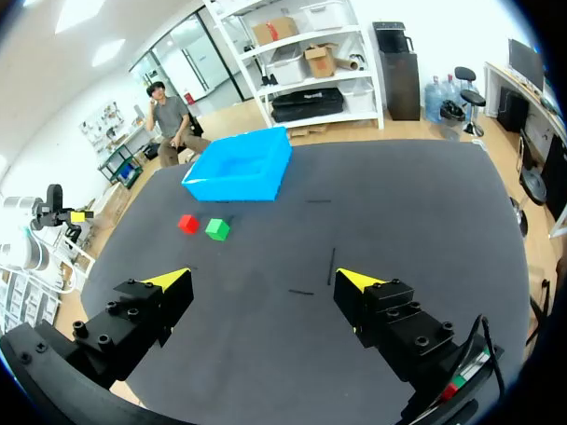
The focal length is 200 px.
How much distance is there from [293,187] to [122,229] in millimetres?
648

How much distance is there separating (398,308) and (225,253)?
0.32m

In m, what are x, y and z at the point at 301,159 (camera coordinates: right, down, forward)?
(0.043, -0.121, 0.443)

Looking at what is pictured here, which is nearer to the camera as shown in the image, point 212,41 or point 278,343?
point 278,343

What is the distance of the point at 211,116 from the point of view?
339.3 centimetres

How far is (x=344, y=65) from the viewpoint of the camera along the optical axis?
4.177 feet

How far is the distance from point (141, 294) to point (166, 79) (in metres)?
4.71

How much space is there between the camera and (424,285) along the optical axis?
20.0 cm

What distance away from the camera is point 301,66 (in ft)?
4.23

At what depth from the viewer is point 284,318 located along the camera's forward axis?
24.3 centimetres

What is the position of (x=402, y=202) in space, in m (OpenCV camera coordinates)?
(0.200, -0.014, 0.288)

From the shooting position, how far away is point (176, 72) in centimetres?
285.2

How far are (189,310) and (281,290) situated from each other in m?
0.17

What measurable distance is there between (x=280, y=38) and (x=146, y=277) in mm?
1797

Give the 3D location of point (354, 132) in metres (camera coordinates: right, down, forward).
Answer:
(0.656, -0.713, 1.607)

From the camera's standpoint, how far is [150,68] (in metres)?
2.63

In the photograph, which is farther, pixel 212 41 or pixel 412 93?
pixel 212 41

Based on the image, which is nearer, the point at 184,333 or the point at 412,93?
the point at 184,333

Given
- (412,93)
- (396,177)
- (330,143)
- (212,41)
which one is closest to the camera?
(396,177)

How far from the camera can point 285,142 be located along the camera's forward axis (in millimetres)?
420

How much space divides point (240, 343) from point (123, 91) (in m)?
5.05

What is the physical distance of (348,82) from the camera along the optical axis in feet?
5.03

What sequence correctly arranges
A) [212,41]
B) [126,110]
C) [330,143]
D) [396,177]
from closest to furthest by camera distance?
[396,177] → [330,143] → [212,41] → [126,110]
